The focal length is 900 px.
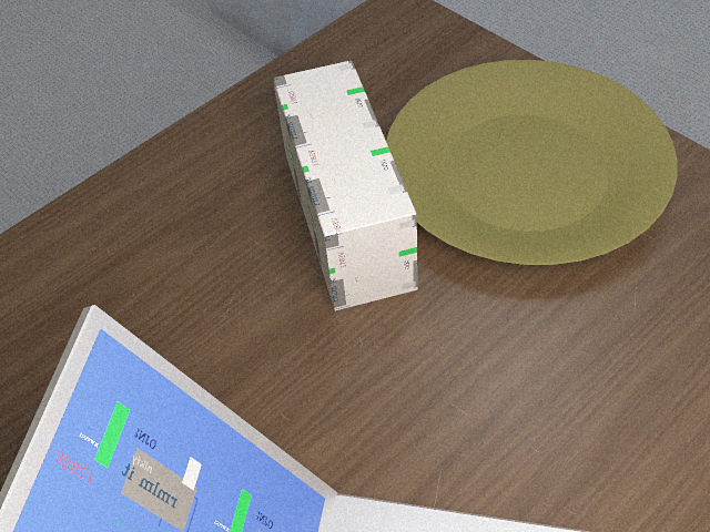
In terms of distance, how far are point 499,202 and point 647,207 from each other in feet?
0.37

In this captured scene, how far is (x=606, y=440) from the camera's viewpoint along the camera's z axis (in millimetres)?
591

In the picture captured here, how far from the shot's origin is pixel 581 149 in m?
0.75

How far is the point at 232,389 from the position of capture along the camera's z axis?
0.63 m

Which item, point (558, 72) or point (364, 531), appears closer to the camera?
point (364, 531)

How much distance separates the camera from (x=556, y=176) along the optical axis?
2.407 ft

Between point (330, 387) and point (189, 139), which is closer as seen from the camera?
point (330, 387)

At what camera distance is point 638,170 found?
2.367ft

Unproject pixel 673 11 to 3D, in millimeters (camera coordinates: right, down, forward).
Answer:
(644, -514, 1825)

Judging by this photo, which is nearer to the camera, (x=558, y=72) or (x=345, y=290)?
(x=345, y=290)

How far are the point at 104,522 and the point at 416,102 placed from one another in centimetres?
46.9

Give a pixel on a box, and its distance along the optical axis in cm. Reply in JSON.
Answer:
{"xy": [347, 185], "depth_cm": 62.8}

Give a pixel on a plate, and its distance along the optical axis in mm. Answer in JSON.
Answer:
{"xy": [533, 162], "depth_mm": 745}

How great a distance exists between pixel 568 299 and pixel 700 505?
0.561ft

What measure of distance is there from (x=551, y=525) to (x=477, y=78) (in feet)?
1.32

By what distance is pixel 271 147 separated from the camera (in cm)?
78.1

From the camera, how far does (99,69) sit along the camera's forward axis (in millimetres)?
1827

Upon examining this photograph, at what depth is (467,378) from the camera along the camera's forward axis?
62.7 centimetres

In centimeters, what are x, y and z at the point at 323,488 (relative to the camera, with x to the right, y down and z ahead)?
(-2.0, 13.7, 55.8)
